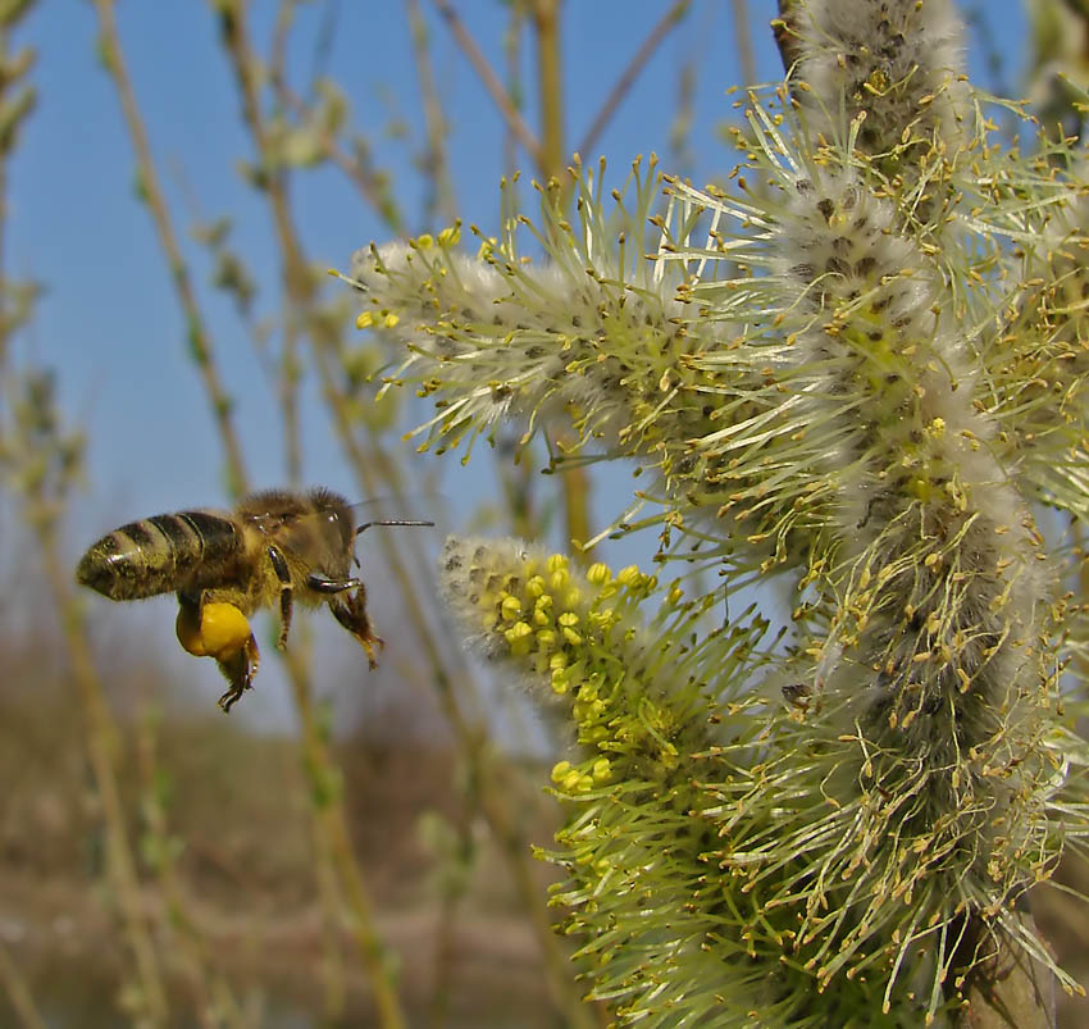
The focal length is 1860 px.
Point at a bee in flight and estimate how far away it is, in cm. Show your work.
Position in the image: (240, 572)
Edge pixels: (76, 577), (432, 523)
Size in pixels = √((432 - 76)² + (577 - 523)²) = 360 px
Physical size ≈ 1.4 cm
Depth = focal length · physical size / size in pixels = 1860 · 1.4 / 360 = 7.2 cm
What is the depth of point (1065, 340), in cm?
5.9
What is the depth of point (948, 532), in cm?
5.7
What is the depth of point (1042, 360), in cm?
5.9
